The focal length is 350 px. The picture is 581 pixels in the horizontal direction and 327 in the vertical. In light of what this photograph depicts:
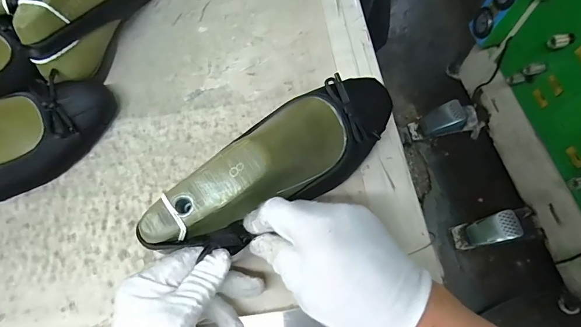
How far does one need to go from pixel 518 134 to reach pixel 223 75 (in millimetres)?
1044

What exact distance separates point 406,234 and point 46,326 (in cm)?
32.4

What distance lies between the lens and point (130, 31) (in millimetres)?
439

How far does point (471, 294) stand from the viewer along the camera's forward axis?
1127 mm

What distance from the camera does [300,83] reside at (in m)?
0.398

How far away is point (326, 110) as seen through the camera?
319 millimetres

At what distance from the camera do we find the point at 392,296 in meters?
0.204

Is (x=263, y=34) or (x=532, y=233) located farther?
(x=532, y=233)

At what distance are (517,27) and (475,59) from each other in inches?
8.50

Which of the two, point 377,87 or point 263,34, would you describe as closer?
point 377,87

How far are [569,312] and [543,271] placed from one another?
11.7 cm

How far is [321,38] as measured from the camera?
0.424 meters

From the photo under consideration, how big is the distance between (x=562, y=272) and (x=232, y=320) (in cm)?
111.4

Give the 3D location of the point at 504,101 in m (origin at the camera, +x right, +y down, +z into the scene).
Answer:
(0.680, -0.195, 1.124)

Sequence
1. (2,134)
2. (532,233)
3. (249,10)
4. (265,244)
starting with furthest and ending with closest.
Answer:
(532,233), (249,10), (2,134), (265,244)

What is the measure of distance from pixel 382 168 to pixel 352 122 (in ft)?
0.205

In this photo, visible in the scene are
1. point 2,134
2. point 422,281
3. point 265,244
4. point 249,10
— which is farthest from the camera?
point 249,10

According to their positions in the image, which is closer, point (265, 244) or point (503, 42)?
point (265, 244)

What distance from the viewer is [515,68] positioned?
1060 mm

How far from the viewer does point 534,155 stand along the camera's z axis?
1045mm

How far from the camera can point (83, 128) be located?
356 millimetres

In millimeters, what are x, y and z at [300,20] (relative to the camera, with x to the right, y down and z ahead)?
(12, -175, 435)

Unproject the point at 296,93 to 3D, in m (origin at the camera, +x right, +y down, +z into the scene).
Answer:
(0.007, -0.078, 0.395)
